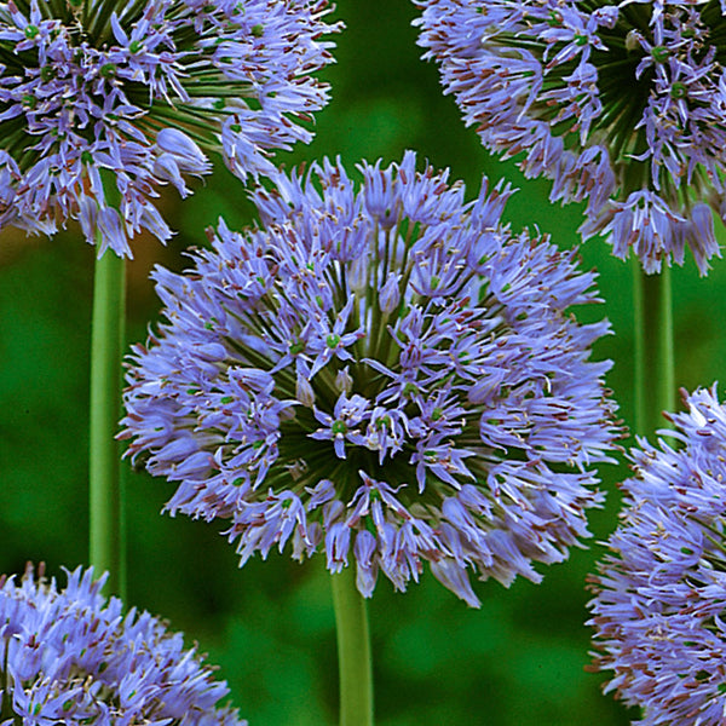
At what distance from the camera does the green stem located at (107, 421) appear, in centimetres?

19.7

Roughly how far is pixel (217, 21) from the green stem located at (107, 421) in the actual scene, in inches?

1.8

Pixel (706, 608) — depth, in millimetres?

173

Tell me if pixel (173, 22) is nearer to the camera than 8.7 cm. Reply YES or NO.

NO.

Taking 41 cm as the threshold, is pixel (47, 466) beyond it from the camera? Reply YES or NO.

NO.

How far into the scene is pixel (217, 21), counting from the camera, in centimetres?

18.4

